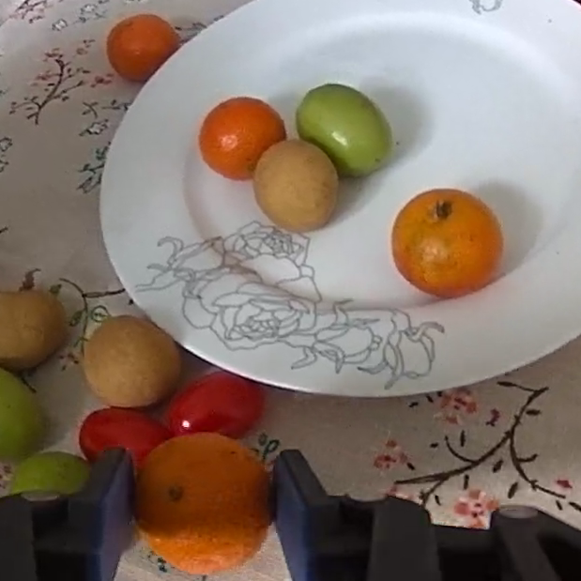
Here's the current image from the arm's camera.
If a plate must go to the right of both the smooth green oval fruit at (341, 120) and the brownish-yellow fruit at (132, 362) in the image, which one must it go beside, the brownish-yellow fruit at (132, 362) or the smooth green oval fruit at (341, 120)?
A) the smooth green oval fruit
B) the brownish-yellow fruit
Answer:
A
Which would need a smaller patch of clear table to be put down, the white plate at (508, 95) or the brownish-yellow fruit at (132, 362)?
A) the brownish-yellow fruit
B) the white plate
Answer:
A
If you flipped this picture across its horizontal axis, on which side of the smooth green oval fruit at (341, 120) would the brownish-yellow fruit at (132, 362) be: left or right?
A) right
B) left
Answer:
B
Which of the smooth green oval fruit at (341, 120) or the brownish-yellow fruit at (132, 362) would a wiper moving upward from the image's bottom border reach sooner?
A) the brownish-yellow fruit
B) the smooth green oval fruit
Answer:
A
With the white plate at (508, 95) in the right hand and the brownish-yellow fruit at (132, 362) in the left, each pinched across its width, which hand has the smaller gap between its fingers, left arm or right arm?
A) right arm
B) left arm
Answer:
B
